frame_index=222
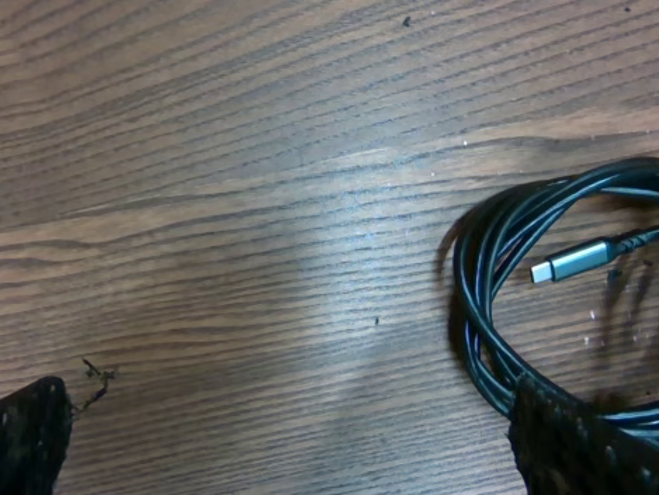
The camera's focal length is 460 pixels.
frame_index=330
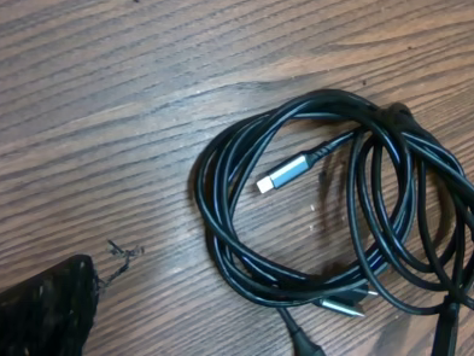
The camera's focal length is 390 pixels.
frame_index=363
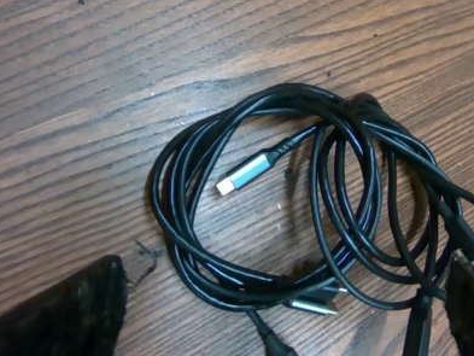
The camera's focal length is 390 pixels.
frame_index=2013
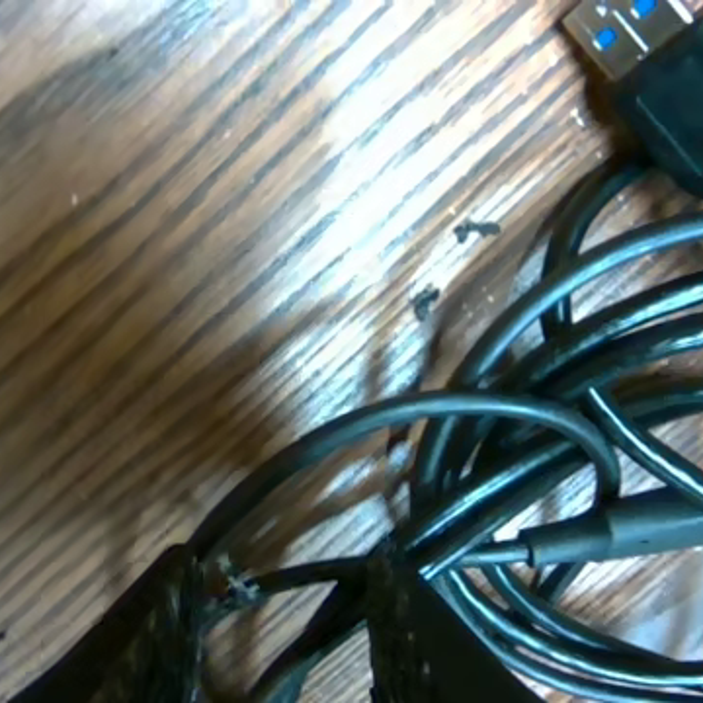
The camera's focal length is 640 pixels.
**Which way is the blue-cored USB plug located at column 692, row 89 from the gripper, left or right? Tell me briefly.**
It's right for the blue-cored USB plug located at column 692, row 89.

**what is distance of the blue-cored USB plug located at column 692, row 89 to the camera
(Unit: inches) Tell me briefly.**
It's 3.6 inches away.

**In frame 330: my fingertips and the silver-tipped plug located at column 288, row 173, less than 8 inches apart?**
Yep.

